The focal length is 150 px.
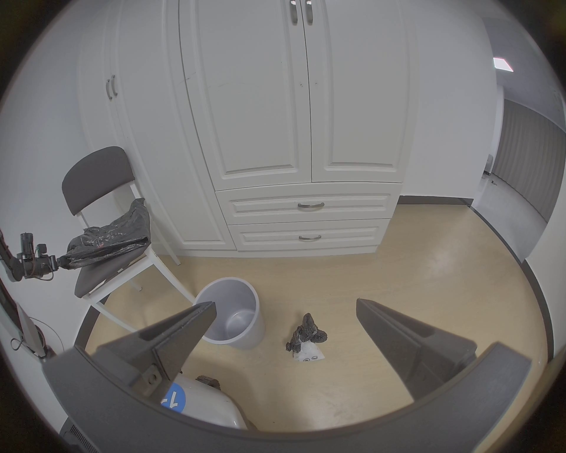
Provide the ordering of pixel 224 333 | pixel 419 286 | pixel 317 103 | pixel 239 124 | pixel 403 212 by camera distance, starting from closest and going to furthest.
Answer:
pixel 317 103 < pixel 239 124 < pixel 224 333 < pixel 419 286 < pixel 403 212

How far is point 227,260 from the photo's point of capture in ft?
2.919

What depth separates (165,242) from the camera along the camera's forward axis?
77.2 cm

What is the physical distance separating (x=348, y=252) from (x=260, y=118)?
0.770m

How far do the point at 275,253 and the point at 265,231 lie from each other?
166mm

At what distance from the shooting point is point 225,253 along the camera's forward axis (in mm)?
873

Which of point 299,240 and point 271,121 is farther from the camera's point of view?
point 299,240

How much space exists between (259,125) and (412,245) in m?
1.106

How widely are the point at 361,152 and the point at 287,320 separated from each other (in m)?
0.727

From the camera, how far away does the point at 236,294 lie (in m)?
0.553

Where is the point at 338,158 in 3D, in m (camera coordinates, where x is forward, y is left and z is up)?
(0.503, -0.202, 0.246)

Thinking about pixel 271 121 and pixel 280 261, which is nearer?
pixel 271 121

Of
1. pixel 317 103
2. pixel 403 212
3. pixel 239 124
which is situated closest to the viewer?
pixel 317 103

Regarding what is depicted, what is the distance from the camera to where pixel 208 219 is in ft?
2.317

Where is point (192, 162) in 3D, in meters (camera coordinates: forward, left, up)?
(0.523, 0.358, 0.257)

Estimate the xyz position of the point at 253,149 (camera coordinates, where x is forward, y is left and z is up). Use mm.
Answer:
(496, 104, 273)

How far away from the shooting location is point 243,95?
0.381 metres

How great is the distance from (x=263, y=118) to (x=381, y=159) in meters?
0.448

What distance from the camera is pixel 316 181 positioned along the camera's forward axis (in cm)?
56.2

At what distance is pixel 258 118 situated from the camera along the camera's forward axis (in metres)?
0.429

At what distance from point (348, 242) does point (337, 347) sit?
1.631ft

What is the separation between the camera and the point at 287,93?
377mm

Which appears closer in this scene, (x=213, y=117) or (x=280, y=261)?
(x=213, y=117)
